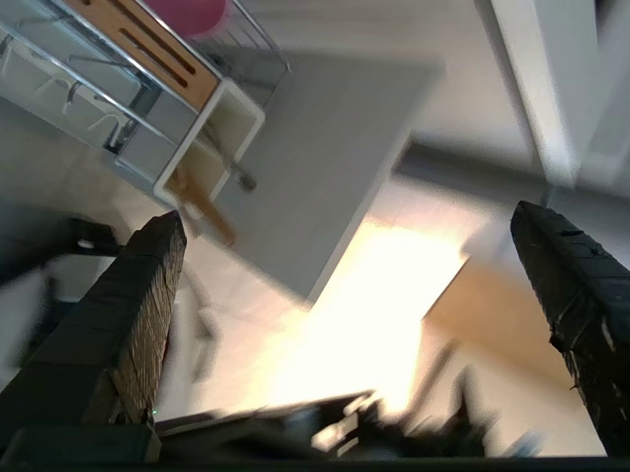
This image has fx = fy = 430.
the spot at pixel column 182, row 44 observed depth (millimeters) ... 471
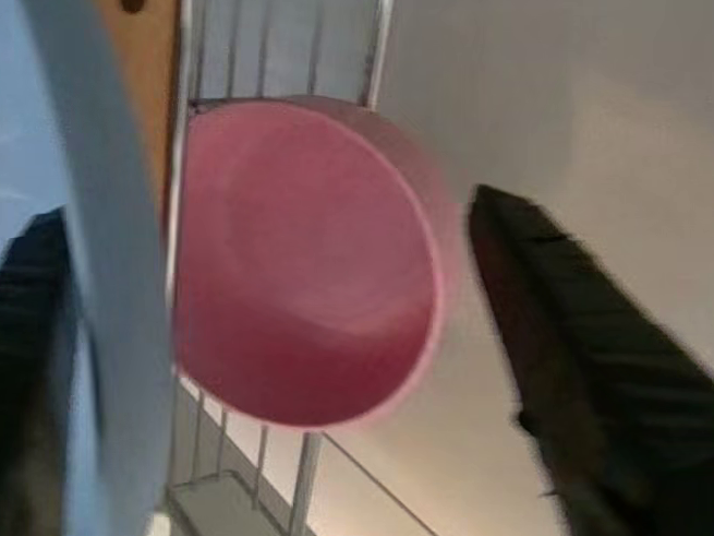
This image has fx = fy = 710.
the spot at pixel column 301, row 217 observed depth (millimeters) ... 260
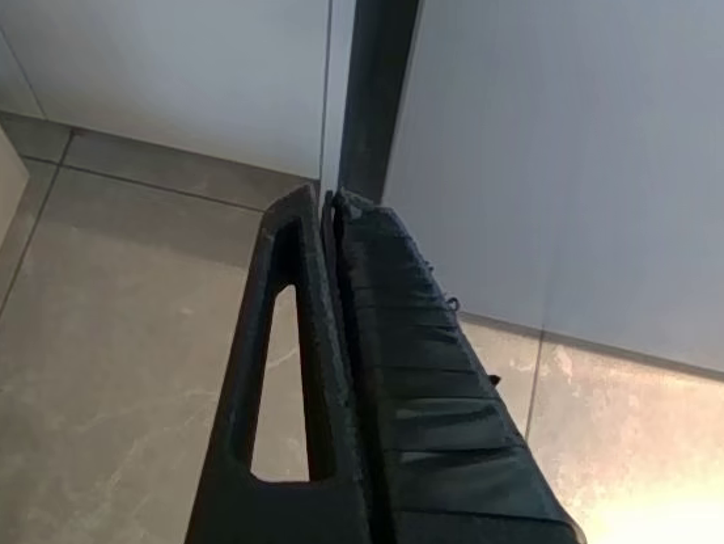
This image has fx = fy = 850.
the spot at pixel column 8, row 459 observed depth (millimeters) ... 836
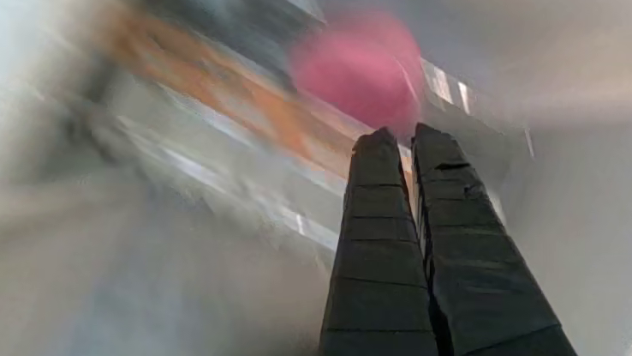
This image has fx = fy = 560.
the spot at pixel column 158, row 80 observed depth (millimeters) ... 510
